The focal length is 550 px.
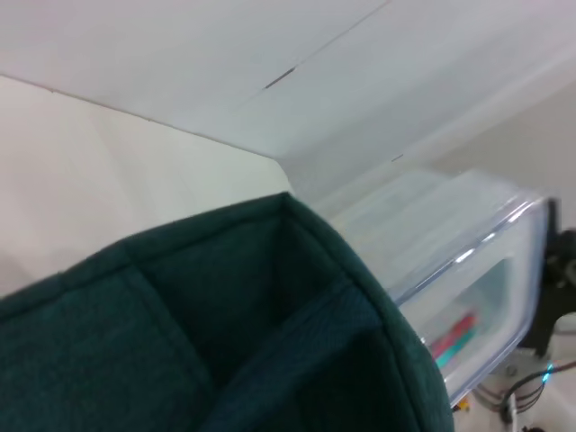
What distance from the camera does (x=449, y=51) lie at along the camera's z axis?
0.74 meters

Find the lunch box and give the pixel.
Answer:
[468,288]

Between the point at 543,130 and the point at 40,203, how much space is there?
4.015ft

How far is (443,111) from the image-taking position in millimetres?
1003

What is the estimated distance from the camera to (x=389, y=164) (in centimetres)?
121.8

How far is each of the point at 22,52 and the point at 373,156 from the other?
79.4 cm

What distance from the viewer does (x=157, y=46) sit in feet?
1.52

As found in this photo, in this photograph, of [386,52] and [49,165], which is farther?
[386,52]

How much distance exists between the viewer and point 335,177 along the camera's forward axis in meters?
1.14

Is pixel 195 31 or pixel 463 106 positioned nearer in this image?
pixel 195 31

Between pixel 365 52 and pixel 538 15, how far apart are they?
0.942 ft

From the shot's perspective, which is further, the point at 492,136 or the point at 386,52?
the point at 492,136

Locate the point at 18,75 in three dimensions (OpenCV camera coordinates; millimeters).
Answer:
(-203, -110, 425)

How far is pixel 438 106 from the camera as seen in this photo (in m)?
0.96

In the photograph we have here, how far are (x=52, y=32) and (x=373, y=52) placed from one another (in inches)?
14.62

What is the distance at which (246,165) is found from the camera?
783 mm

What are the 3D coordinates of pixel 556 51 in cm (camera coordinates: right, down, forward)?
(46.6, -28.3, 94.1)

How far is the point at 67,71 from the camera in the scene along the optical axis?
44.5 cm
